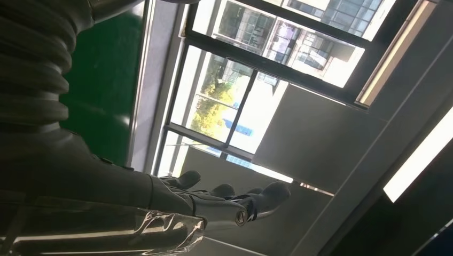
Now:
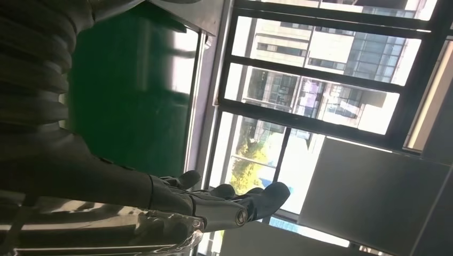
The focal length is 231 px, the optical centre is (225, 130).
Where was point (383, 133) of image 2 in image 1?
[342, 86]
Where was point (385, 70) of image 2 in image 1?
[359, 24]
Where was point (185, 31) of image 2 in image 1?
out of view
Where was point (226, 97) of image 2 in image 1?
[194, 29]
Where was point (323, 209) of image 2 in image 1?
[276, 152]
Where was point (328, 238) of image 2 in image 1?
[276, 175]
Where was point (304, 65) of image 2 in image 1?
[282, 4]
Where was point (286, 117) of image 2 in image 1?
[257, 60]
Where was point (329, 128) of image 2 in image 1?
[296, 76]
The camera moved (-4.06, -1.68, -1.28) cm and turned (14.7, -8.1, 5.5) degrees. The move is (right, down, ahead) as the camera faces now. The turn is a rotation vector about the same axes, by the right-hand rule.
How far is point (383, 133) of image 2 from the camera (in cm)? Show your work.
In image 1: (342, 86)
Lens distortion: small
Without the rotation = (342, 86) rotated by (-14.7, 8.1, -5.5) degrees = (381, 131)
Parallax in x = 381 − 383 = -2 px, too small to triangulate
Depth ≈ 240.1 cm
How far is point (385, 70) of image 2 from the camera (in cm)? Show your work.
In image 1: (359, 24)
Lens distortion: small
Without the rotation = (359, 24) rotated by (-14.7, 8.1, -5.5) degrees = (383, 70)
Parallax in x = 383 − 385 = -2 px, too small to triangulate
Depth ≈ 236.4 cm
